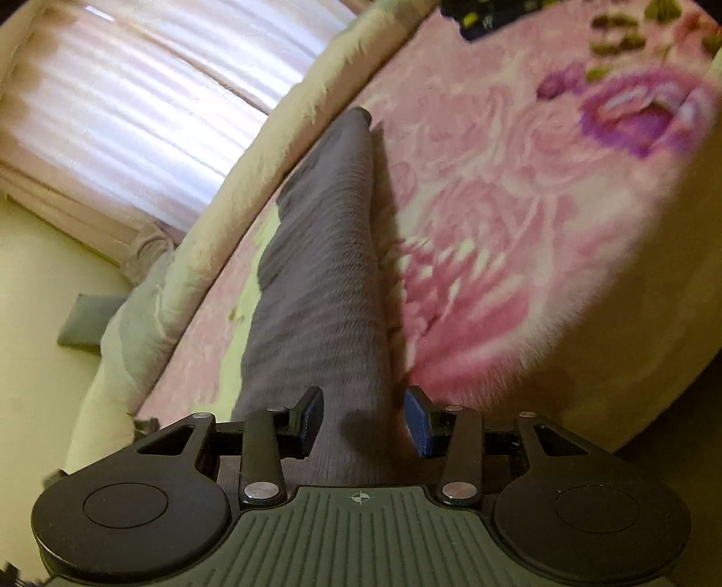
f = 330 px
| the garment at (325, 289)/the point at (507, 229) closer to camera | point at (507, 229) |
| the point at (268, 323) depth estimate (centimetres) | 27.8 |
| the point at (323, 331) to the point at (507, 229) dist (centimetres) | 12.9 |
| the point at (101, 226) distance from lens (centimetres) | 165.2 |
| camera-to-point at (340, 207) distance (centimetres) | 26.6 |
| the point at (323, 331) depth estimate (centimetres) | 20.9 |
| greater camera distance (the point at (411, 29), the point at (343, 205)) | point at (411, 29) |
